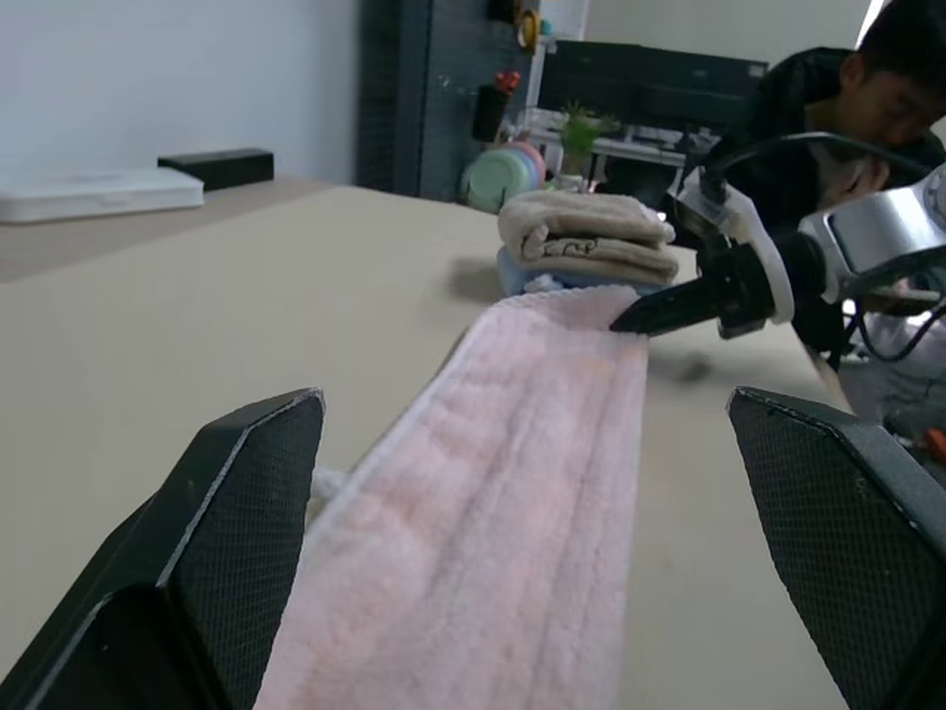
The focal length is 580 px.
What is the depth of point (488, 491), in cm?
25.2
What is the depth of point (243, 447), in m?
0.072
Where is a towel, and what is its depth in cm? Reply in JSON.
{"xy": [461, 577], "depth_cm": 20.9}
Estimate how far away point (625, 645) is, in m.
0.196
